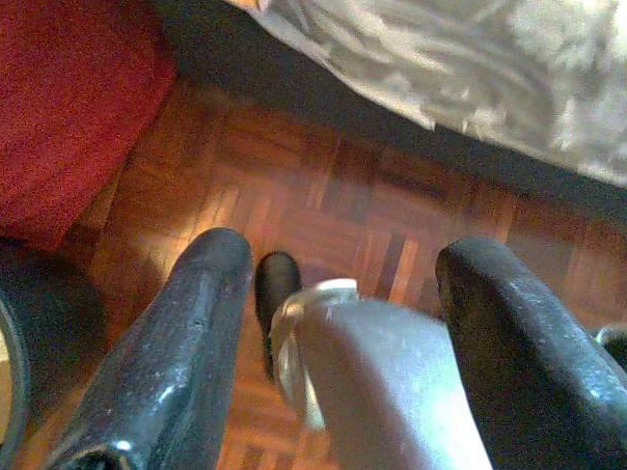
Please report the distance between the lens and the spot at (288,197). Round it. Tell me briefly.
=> In this image, the depth of the spot at (288,197) is roughly 67 cm.
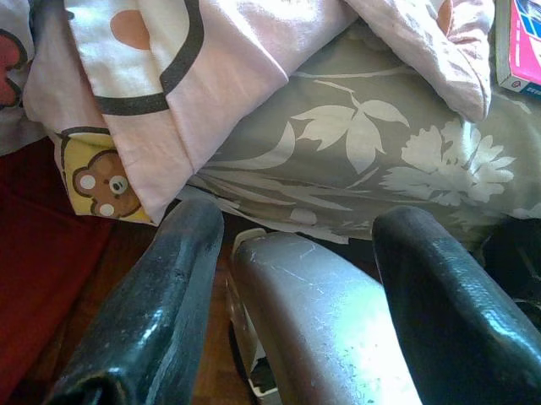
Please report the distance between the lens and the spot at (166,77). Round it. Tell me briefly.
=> In this image, the depth of the spot at (166,77) is roughly 22 cm.
